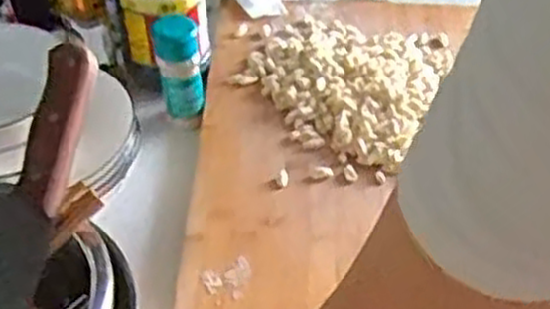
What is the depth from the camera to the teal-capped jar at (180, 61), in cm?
74.9
